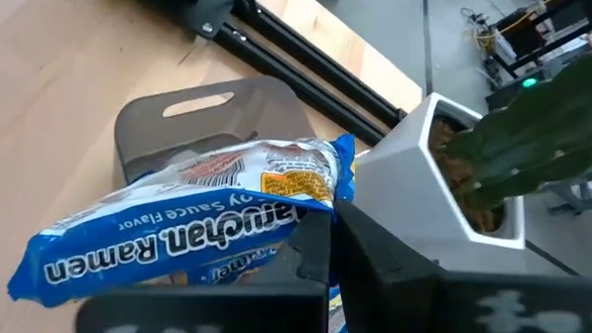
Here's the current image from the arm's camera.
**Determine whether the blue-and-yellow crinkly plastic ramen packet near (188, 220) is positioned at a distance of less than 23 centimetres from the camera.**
yes

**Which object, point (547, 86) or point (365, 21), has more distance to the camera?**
point (365, 21)

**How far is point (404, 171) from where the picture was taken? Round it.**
26 centimetres

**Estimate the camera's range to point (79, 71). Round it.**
24 centimetres

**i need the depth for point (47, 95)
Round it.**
23 centimetres

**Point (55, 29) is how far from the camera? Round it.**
24 centimetres

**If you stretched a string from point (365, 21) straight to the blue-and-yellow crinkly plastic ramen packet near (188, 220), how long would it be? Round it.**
234 centimetres

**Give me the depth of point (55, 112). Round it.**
22 centimetres

